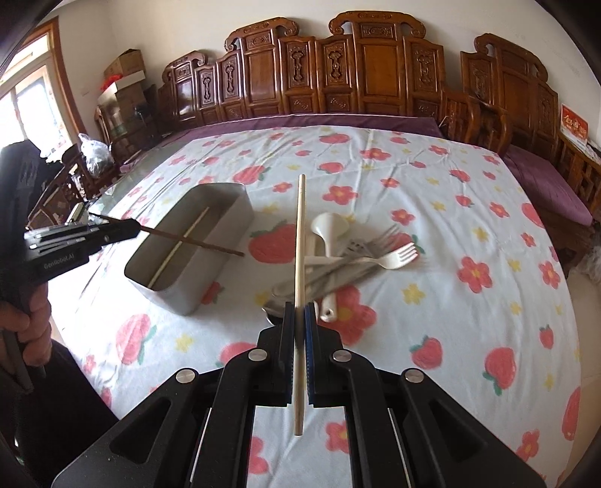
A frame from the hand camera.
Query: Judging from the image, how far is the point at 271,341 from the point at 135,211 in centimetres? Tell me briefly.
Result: ~58.7 centimetres
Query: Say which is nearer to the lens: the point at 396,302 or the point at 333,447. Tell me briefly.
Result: That's the point at 333,447.
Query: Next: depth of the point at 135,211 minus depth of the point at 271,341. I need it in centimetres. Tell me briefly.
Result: By about 39.2 centimetres.
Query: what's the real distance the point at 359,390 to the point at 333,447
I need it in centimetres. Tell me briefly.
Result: Around 15.2 centimetres.
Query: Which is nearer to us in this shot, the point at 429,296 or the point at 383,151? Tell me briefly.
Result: That's the point at 429,296.
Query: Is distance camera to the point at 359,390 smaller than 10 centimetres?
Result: yes
